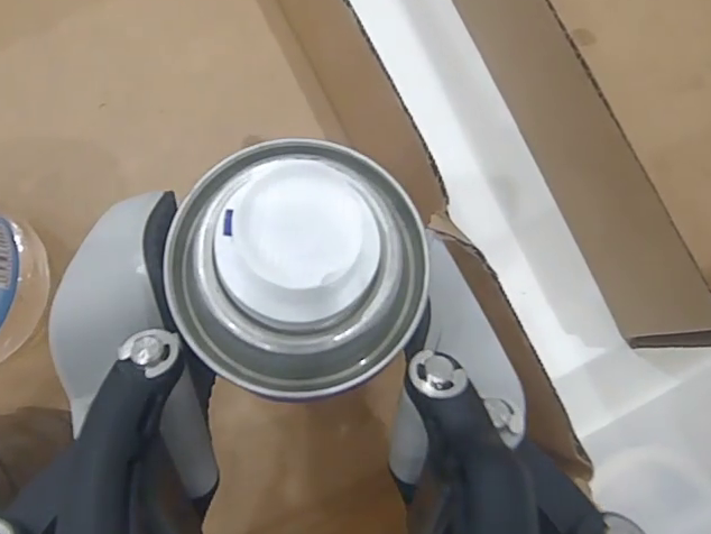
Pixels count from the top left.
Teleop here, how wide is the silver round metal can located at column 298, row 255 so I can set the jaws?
Around 1.9 inches
